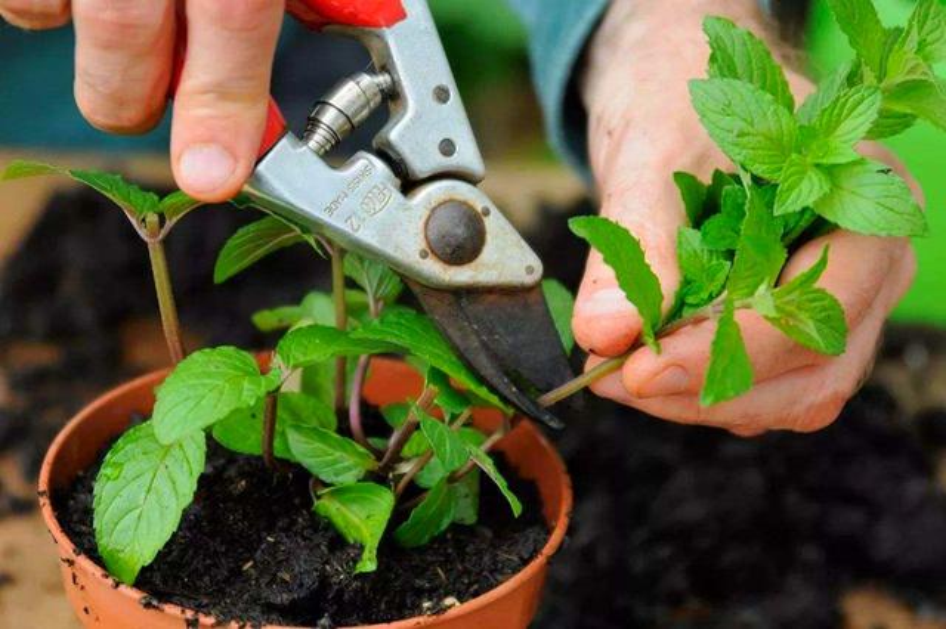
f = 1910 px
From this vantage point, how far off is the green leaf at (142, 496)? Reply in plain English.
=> It's about 53.6 cm away.
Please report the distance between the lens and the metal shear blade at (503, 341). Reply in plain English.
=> Around 56.8 cm.
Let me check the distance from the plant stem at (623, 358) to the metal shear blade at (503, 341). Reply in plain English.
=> I get 3.6 cm.
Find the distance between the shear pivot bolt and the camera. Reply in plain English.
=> I'd estimate 55.3 cm.
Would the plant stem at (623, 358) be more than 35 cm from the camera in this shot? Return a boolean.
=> true
